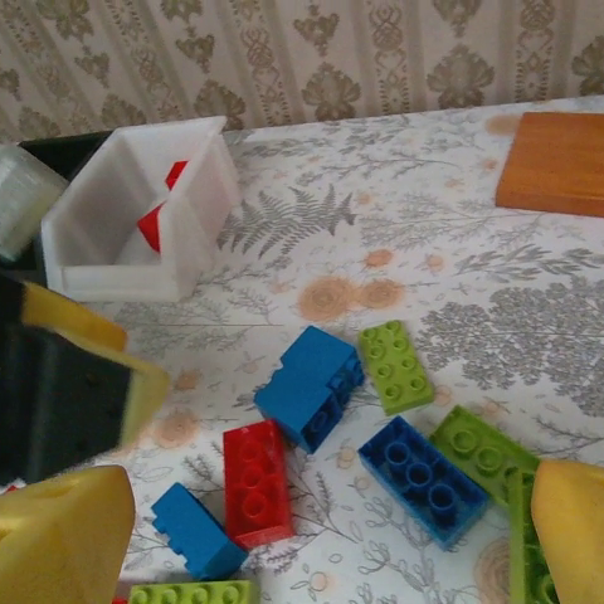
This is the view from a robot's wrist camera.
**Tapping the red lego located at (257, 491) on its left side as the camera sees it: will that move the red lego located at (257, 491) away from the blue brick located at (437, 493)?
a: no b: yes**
a: no

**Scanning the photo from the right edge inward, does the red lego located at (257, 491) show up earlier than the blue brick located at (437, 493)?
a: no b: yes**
a: no

